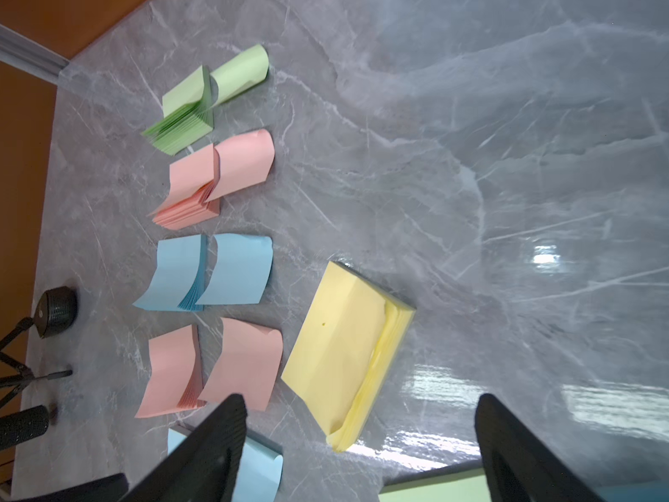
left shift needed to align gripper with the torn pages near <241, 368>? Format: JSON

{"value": true}

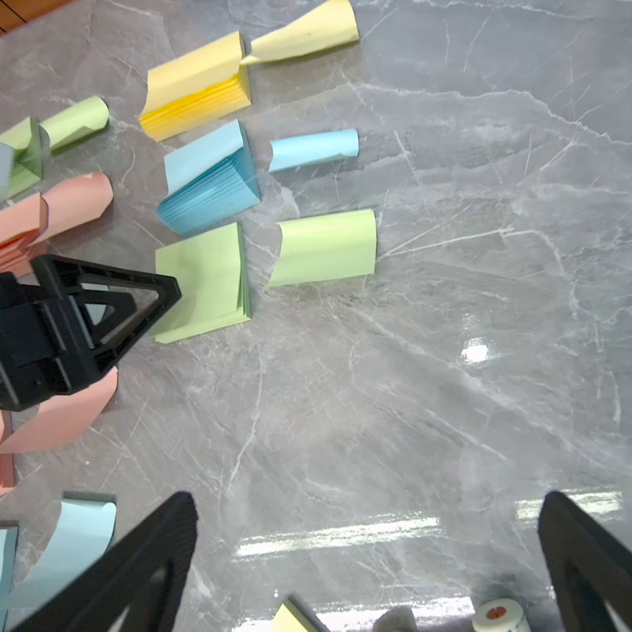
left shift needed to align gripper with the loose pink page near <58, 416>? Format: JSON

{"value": true}

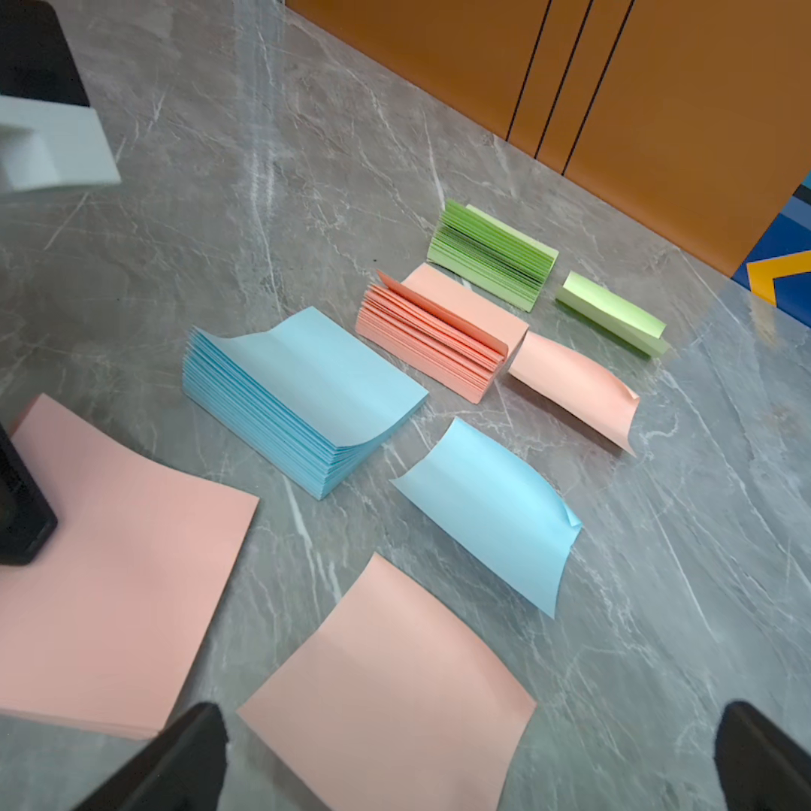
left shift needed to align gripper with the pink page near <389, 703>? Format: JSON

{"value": true}

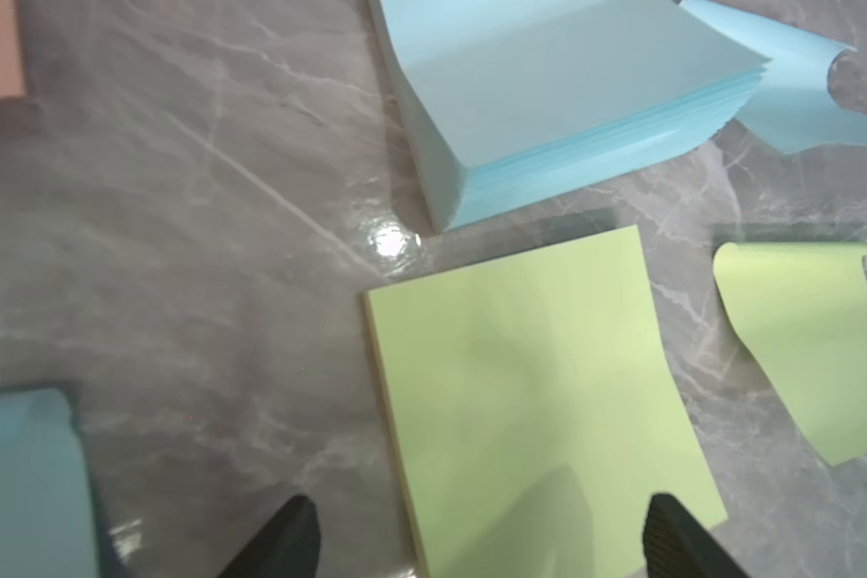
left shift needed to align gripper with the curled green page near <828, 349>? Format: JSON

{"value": false}

